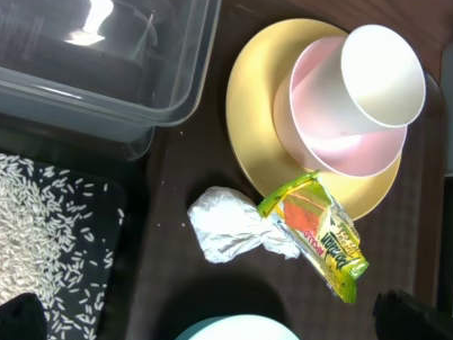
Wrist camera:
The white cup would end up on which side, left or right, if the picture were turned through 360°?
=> Right.
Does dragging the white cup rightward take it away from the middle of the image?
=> Yes.
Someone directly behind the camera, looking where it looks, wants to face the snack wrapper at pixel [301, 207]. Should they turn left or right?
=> Right.
